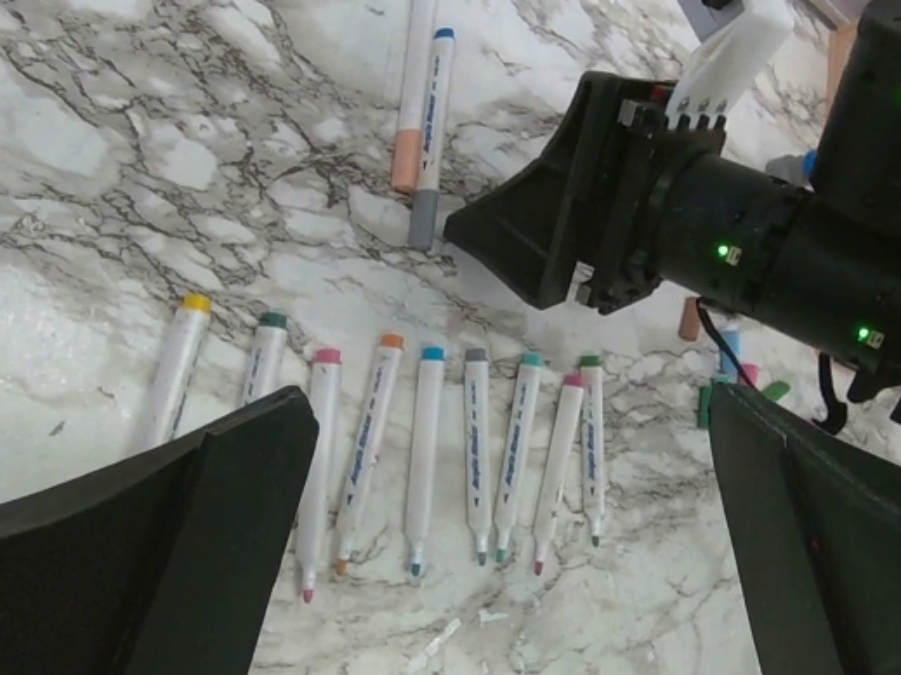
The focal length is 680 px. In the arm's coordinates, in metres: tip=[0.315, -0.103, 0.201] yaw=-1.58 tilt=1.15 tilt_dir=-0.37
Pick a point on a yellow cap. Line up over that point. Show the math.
Yellow cap: at (195, 301)
Where the gripper would land: (258, 409)
Gap right in the image ≈ -0.030 m
Gap up in the image ≈ 0.044 m
Image right, in the arm's axes = (cos(yaw), sin(yaw)) = (cos(-1.58), sin(-1.58)) = (-0.009, -1.000)
Image up, in the arm's axes = (-sin(yaw), cos(yaw)) = (1.000, -0.009)
Move = gap right · image right + gap up · image up = -0.030 · (-0.009, -1.000) + 0.044 · (1.000, -0.009) = (0.044, 0.030) m
New position = tip + move = (0.315, -0.103) + (0.044, 0.030) = (0.359, -0.073) m
Distance to move = √(0.044² + 0.030²) = 0.053 m
Lined up to begin with (within 0.02 m)? 0.053 ≥ 0.02, so no
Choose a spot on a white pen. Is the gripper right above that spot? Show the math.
White pen: at (388, 356)
Where the gripper would land: (258, 409)
Gap right in the image ≈ 0.056 m
Gap up in the image ≈ 0.026 m
Image right, in the arm's axes = (cos(yaw), sin(yaw)) = (cos(-1.58), sin(-1.58)) = (-0.009, -1.000)
Image up, in the arm's axes = (-sin(yaw), cos(yaw)) = (1.000, -0.009)
Move = gap right · image right + gap up · image up = 0.056 · (-0.009, -1.000) + 0.026 · (1.000, -0.009) = (0.025, -0.056) m
New position = tip + move = (0.315, -0.103) + (0.025, -0.056) = (0.340, -0.159) m
Distance to move = √(0.025² + (-0.056)²) = 0.061 m
Lined up (within 0.02 m)? 0.061 ≥ 0.02, so no
